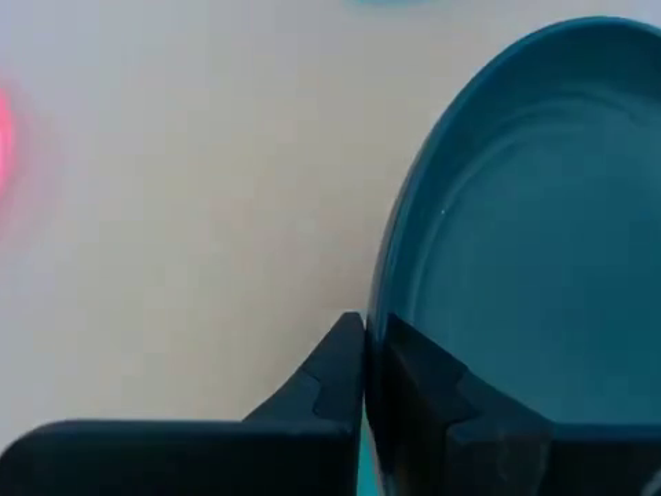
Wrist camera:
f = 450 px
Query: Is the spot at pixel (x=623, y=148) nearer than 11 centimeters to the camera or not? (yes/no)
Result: no
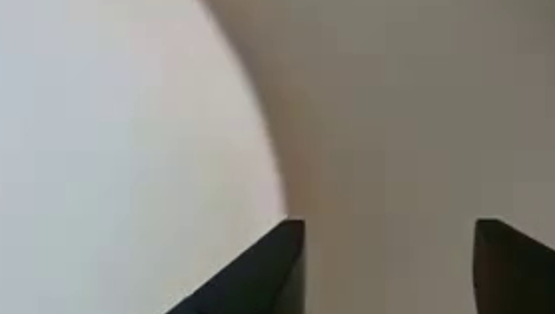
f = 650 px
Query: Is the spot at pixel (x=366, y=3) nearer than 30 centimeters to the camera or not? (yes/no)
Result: yes
